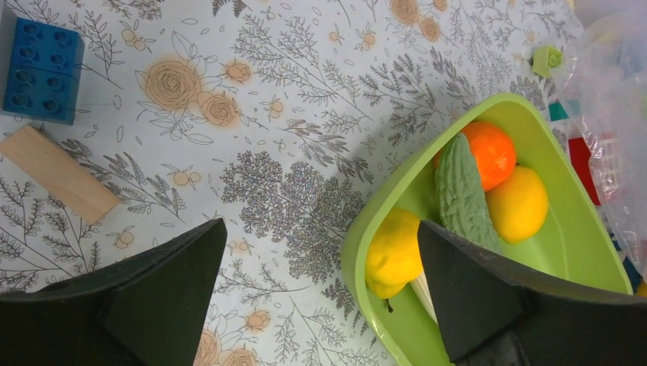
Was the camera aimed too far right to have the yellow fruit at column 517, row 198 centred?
no
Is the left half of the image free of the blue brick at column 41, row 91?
no
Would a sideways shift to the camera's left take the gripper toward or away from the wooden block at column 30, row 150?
toward
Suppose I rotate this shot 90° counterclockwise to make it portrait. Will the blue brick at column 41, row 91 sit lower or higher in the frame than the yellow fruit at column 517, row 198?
lower
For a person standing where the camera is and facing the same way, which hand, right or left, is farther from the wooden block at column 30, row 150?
right
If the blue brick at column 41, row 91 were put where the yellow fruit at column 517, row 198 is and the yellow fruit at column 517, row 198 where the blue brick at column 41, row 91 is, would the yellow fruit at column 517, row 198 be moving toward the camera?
yes
